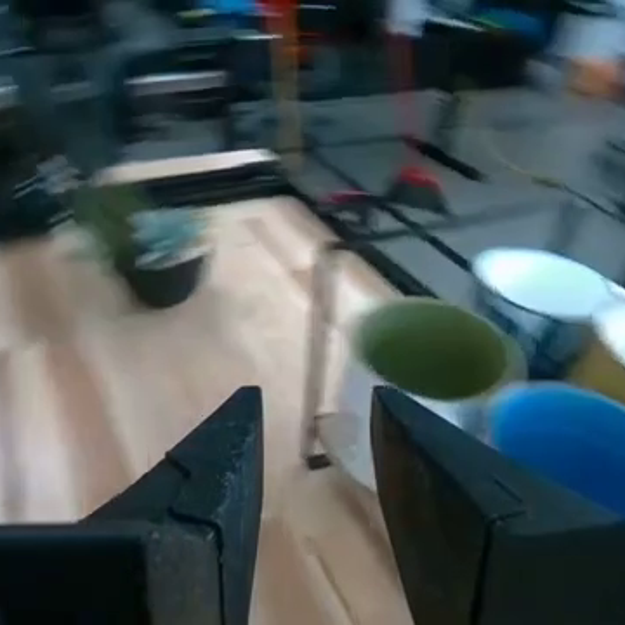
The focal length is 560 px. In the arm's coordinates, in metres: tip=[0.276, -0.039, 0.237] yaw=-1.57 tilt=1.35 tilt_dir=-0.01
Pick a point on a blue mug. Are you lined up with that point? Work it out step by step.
Blue mug: at (565, 431)
Spot straight below the gripper: below the image
Error right in the image ≈ 0.140 m
Error up in the image ≈ 0.117 m
Image right, in the arm's axes = (cos(yaw), sin(yaw)) = (cos(-1.57), sin(-1.57)) = (0.001, -1.000)
Image up, in the arm's axes = (-sin(yaw), cos(yaw)) = (1.000, 0.001)
Move = error right × image right + error up × image up = 0.140 × (0.001, -1.000) + 0.117 × (1.000, 0.001) = (0.117, -0.140) m
Target = tip + move = (0.276, -0.039) + (0.117, -0.140) = (0.393, -0.179) m
Distance to move = √(0.117² + (-0.140)²) = 0.182 m
Lined up (within 0.02 m)? 0.182 ≥ 0.02, so no
